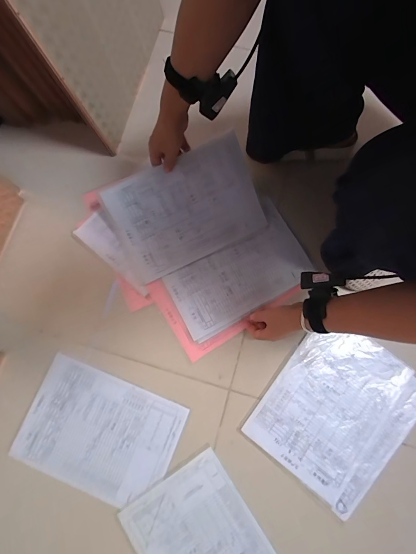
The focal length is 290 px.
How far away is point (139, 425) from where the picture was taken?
566 millimetres

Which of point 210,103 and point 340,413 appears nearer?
point 210,103

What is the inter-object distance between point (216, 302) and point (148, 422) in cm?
26.9

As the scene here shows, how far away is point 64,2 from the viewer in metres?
0.467

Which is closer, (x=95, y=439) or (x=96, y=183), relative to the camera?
(x=95, y=439)

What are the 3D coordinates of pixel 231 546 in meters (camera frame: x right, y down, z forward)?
(0.042, 0.485, 0.524)

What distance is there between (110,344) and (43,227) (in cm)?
32.0

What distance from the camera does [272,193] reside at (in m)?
0.647

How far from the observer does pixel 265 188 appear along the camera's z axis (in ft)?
2.118

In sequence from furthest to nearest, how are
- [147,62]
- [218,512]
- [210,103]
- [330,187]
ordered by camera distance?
[147,62], [330,187], [218,512], [210,103]

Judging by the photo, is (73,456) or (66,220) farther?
(66,220)

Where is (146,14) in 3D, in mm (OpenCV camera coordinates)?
(-147, -626, 695)

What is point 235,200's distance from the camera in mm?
620

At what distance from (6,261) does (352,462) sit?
2.656 feet

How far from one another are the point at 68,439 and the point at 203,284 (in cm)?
39.8

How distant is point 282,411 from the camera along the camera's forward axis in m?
0.565

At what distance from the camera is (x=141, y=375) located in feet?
1.923

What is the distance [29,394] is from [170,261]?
1.280 ft

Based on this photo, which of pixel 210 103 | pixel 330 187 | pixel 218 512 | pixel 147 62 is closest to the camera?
pixel 210 103

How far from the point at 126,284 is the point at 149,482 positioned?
382mm

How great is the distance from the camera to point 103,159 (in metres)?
0.684

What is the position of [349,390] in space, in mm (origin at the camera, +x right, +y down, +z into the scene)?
(278, 223, 572)

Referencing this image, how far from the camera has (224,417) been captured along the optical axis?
0.568 m
